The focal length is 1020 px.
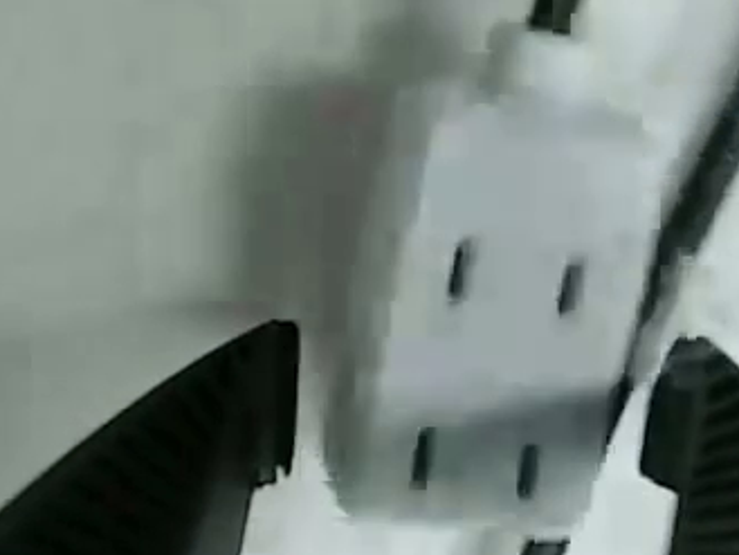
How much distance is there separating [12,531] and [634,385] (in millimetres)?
78

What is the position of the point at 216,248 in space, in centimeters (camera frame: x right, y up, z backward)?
(-2.0, 0.4, -13.0)

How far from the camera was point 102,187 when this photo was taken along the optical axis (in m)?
0.128

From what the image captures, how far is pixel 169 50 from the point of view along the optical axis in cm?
12.5

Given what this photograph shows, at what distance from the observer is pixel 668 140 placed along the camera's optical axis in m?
0.131

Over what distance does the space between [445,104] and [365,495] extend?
46 millimetres

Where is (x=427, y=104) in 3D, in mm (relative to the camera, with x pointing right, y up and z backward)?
(7, 20, -114)

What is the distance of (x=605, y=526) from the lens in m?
0.141

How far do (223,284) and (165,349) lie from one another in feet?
0.038

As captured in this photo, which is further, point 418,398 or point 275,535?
point 275,535

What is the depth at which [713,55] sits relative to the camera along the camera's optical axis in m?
0.129

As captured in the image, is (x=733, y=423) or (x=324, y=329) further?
(x=324, y=329)

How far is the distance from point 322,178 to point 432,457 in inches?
1.47

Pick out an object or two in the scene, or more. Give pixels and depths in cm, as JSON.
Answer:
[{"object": "white outlet socket", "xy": [499, 255], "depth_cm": 11.7}]

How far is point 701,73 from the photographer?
0.425 ft

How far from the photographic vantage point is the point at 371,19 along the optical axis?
0.126 metres

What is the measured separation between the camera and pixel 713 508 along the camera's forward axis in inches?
3.93
